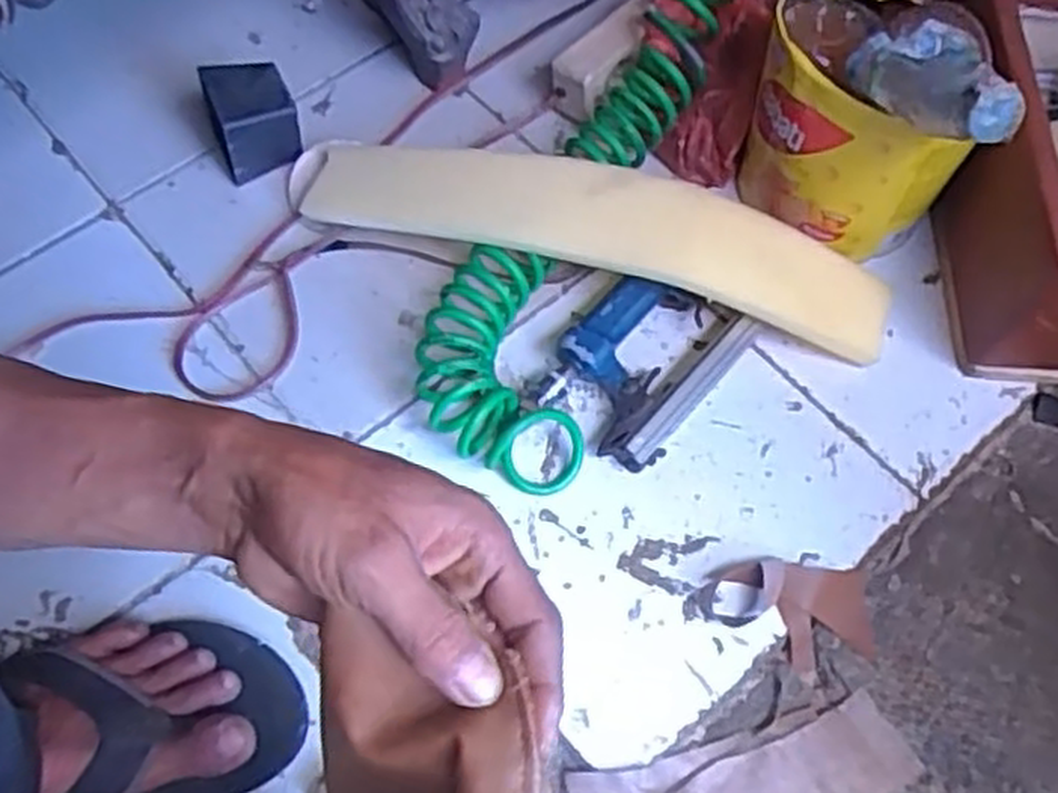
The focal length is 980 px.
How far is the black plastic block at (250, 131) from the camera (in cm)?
79.5
